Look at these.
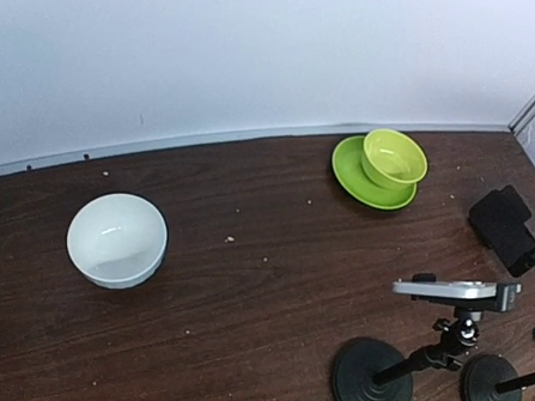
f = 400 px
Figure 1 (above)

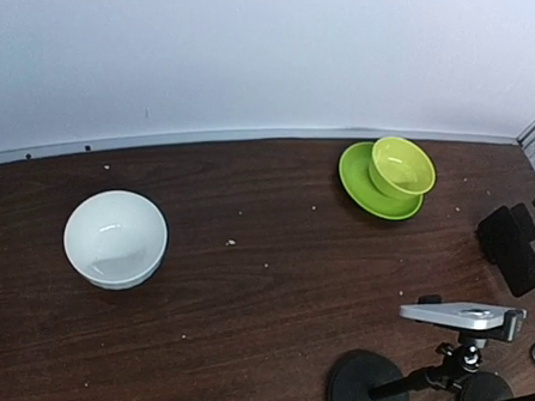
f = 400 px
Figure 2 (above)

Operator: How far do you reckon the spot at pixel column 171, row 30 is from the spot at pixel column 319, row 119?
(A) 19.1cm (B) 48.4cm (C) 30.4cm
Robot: C
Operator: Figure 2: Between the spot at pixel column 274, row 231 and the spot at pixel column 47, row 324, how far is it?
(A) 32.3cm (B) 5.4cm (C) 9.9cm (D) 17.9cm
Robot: A
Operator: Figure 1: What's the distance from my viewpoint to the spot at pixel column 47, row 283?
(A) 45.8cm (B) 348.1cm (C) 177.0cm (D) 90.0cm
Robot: A
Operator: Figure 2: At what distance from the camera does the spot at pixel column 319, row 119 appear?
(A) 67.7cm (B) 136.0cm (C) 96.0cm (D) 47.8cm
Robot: A
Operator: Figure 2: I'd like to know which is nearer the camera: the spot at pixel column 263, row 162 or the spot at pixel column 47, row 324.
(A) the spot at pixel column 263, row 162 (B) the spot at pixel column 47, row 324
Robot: B
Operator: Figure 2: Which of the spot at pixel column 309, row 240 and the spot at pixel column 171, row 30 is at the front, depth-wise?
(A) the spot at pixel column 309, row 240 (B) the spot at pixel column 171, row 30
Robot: B
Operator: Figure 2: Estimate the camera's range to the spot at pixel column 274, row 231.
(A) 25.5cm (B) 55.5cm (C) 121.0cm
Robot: B
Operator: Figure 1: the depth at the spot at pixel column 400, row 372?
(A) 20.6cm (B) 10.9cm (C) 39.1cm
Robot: C
